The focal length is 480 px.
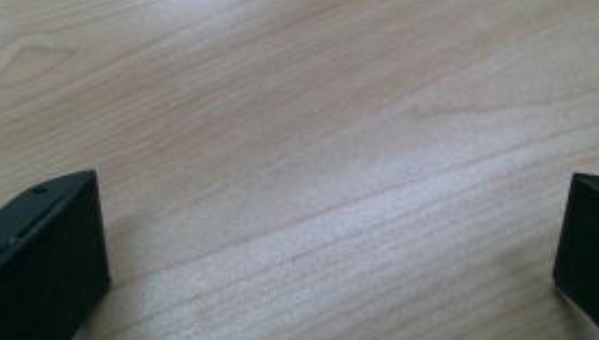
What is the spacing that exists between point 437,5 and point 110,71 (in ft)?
0.294

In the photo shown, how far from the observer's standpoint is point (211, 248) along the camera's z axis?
0.099m

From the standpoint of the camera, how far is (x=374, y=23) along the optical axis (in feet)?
0.423

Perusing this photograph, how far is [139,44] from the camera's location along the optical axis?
122 mm

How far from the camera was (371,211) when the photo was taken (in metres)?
0.104

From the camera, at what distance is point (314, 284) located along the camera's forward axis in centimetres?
9.6

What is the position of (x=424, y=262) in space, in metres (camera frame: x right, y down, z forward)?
(0.026, 0.019, 0.099)

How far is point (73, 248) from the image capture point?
0.075 m

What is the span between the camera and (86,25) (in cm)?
12.5

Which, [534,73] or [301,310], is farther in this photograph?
[534,73]

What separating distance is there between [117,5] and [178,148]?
0.049 metres

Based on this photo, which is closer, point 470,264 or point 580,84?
point 470,264

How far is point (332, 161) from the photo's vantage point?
10.9cm

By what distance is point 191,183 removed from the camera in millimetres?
105

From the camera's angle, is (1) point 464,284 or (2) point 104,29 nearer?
(1) point 464,284

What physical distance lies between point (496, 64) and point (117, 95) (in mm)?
96

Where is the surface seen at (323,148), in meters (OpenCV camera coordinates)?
(0.006, -0.005, 0.111)

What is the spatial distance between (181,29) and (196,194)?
0.159 feet

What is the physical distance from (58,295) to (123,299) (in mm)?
24

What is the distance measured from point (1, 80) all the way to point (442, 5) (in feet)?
0.386

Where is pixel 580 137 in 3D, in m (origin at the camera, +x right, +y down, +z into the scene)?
(0.067, -0.008, 0.115)
